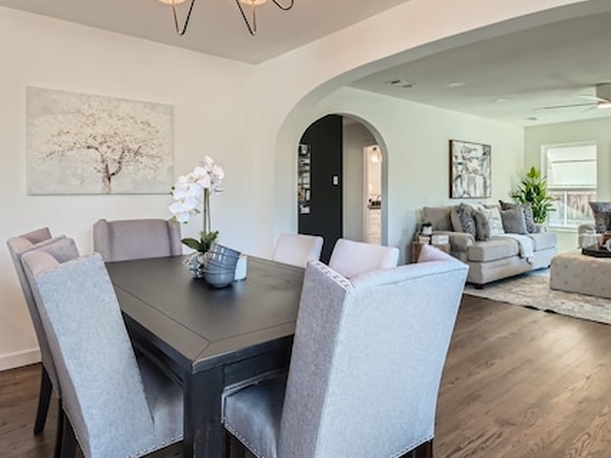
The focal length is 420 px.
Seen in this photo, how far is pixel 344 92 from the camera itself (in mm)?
4754

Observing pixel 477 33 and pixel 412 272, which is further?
pixel 477 33

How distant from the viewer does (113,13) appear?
2.83 meters

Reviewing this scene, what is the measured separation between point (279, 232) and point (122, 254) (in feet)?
5.24

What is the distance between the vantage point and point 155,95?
134 inches

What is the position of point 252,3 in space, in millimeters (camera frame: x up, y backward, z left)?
(1157, -2090, 267)

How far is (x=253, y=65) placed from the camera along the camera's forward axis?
394 cm

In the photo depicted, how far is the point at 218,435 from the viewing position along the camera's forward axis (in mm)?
1197

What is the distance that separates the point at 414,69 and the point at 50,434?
391 centimetres

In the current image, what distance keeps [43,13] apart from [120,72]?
58cm

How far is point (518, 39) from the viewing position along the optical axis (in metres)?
3.15

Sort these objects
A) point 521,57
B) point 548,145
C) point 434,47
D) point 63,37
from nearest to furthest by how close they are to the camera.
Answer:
point 434,47 → point 63,37 → point 521,57 → point 548,145

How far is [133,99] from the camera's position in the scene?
3301mm

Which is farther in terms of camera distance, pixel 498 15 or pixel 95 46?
pixel 95 46

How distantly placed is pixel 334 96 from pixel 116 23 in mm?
2361

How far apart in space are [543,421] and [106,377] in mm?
2036

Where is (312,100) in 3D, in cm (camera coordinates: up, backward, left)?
(110, -351, -7)

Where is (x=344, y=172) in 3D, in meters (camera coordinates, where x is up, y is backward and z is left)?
(1.00, -7.24, -0.69)

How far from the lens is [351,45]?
2964 millimetres

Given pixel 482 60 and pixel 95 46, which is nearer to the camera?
pixel 95 46

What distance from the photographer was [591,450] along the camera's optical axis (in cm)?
187

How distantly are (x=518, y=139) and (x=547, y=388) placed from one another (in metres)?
6.16

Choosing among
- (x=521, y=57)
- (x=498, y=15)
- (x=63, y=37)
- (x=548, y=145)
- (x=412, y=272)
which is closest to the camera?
(x=412, y=272)
